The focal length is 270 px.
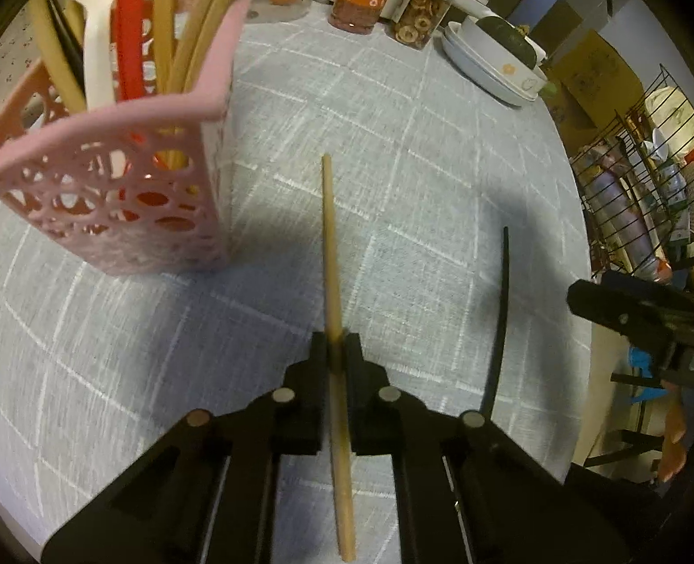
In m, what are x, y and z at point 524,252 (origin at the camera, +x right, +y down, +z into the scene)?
(0.152, -0.024, 0.197)

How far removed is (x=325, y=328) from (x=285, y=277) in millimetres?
31

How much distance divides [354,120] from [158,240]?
6.22 inches

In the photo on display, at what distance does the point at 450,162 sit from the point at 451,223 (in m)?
0.061

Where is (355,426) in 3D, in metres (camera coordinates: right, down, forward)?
(0.003, 0.042, 0.072)

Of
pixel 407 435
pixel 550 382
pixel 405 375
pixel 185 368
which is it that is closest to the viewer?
pixel 407 435

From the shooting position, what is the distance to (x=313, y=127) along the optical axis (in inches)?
6.36

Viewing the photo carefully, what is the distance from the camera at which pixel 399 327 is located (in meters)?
0.143

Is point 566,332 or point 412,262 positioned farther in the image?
point 566,332

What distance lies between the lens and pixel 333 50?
0.199 meters

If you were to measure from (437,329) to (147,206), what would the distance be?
0.147 meters

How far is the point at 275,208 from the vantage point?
138 millimetres

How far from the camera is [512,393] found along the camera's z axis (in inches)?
6.17

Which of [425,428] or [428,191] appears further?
[428,191]

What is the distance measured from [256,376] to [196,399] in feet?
0.102

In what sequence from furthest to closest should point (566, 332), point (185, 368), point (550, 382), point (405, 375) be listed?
point (566, 332)
point (550, 382)
point (405, 375)
point (185, 368)

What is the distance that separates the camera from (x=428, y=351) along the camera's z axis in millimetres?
144

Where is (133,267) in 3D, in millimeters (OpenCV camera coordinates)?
(-98, -6, 98)

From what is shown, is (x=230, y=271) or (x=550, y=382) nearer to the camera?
(x=230, y=271)

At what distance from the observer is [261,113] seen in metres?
0.152

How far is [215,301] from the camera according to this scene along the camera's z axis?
0.117 m

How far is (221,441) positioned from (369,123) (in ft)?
0.679

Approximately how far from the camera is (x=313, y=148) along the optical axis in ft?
0.513
